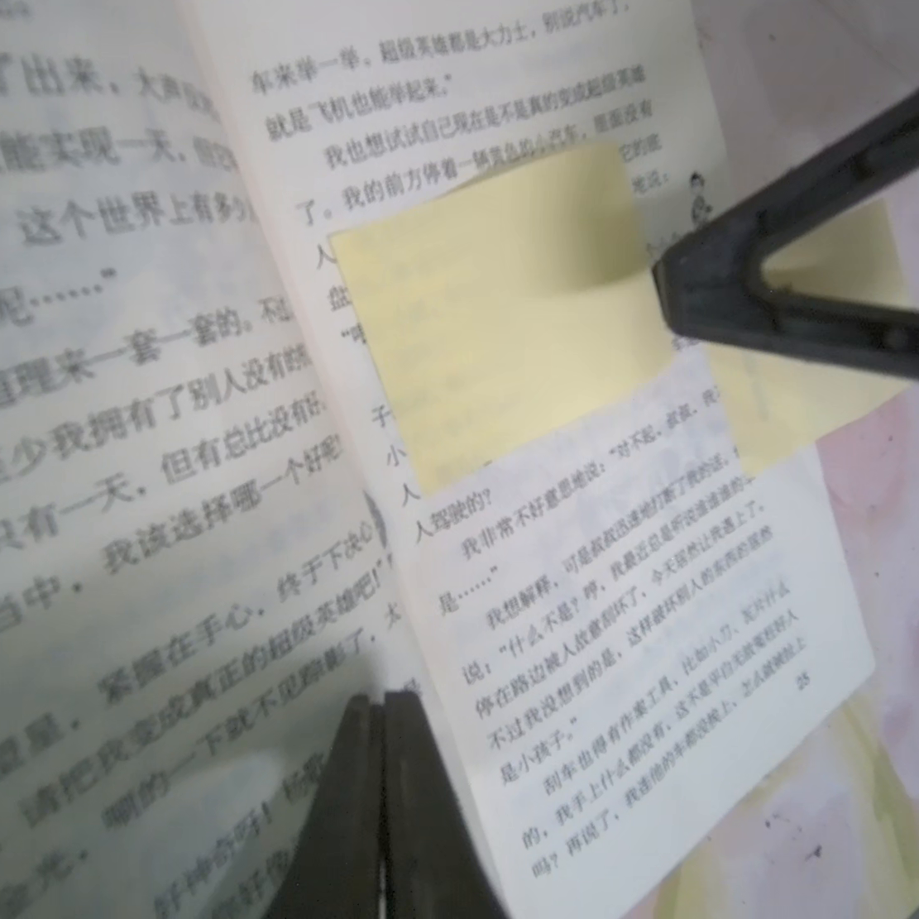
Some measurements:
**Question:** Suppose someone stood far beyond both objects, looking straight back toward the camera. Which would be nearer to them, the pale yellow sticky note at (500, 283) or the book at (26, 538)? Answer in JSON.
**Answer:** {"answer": "the pale yellow sticky note"}

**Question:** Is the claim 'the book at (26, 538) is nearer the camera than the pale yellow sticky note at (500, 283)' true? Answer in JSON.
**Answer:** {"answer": "yes"}

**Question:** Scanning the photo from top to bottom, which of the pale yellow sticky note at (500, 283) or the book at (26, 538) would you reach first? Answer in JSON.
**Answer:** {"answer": "the pale yellow sticky note"}

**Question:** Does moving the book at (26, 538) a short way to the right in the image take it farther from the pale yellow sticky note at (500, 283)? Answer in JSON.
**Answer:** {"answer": "no"}

